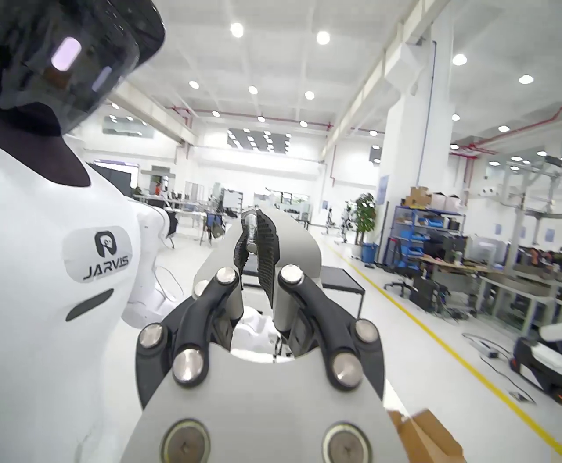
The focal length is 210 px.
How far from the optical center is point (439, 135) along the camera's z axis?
3.917m

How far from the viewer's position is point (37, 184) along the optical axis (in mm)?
212

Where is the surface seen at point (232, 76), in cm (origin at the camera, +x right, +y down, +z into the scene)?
(-86.5, -353.2, 495.0)

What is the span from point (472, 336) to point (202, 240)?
5.058 meters

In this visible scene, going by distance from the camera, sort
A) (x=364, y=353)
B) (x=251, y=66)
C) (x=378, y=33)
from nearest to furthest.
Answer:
(x=364, y=353) < (x=378, y=33) < (x=251, y=66)

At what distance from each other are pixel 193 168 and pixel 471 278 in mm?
7272

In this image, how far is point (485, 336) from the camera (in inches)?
93.85

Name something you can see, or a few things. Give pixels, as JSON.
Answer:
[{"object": "small threaded bolt", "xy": [250, 228]}]

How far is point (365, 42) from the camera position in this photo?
11.857ft

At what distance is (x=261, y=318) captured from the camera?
1.984 feet

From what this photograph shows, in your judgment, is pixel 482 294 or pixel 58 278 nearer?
pixel 58 278

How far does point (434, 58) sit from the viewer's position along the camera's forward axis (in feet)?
11.187

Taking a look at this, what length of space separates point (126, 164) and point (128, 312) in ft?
23.827

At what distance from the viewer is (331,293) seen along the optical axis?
103.0cm

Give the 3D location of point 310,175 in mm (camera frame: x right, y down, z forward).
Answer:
(1328, -1609, 6841)

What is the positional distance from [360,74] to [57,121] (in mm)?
5659

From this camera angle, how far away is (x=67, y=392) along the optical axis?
0.822 feet

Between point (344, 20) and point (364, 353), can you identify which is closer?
point (364, 353)
